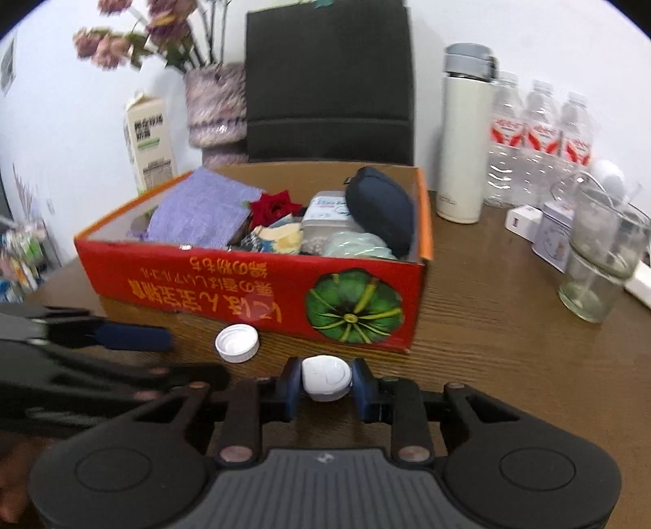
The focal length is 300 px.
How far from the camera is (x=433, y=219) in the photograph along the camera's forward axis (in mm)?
367

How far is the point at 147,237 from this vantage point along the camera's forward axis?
267 mm

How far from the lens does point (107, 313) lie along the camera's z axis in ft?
0.78

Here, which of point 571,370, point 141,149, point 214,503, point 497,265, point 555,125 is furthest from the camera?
point 141,149

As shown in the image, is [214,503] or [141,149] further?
[141,149]

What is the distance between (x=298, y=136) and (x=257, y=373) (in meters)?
0.35

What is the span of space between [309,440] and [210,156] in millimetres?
486

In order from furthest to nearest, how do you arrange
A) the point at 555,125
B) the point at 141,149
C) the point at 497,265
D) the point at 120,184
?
the point at 120,184 > the point at 141,149 > the point at 555,125 > the point at 497,265

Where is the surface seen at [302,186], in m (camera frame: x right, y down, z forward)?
(-0.031, -0.135, 0.367)

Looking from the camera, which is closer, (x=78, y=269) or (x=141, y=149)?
(x=78, y=269)

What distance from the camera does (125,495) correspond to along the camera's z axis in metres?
0.04

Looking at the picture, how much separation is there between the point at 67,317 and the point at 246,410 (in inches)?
5.75

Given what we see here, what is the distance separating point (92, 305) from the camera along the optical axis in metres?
0.25

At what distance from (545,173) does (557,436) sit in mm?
462

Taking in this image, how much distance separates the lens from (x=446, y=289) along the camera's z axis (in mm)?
247

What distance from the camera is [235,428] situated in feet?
0.22

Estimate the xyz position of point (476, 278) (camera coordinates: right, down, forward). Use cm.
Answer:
(13.9, -1.4, 25.9)

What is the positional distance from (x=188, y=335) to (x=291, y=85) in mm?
361

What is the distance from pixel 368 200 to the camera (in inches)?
8.91

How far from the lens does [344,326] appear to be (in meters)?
0.18

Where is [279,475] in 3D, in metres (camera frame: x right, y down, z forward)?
(-0.009, 0.035, 0.050)

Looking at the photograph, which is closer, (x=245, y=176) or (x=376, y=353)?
(x=376, y=353)

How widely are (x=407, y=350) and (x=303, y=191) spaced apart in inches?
10.29
